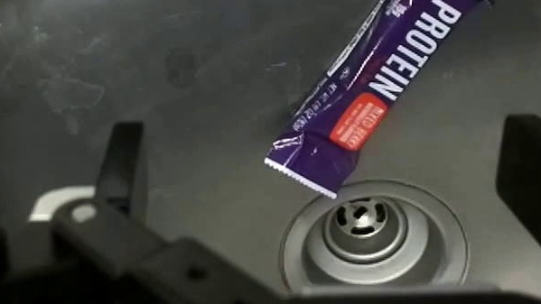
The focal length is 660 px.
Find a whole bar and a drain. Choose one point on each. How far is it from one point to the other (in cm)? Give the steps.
Whole bar: pixel (383, 67), depth ≈ 34.2 cm
Drain: pixel (364, 234), depth ≈ 42.3 cm
Gap in the image plane ≈ 10.8 cm
Depth gap = 42.3 − 34.2 = 8.1 cm
Straight-line distance = √(gap in the image plane² + depth gap²) = √(10.8² + 8.1²) = 13.5 cm
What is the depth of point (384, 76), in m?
0.343
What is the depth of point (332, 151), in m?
0.362
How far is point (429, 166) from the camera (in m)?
0.384
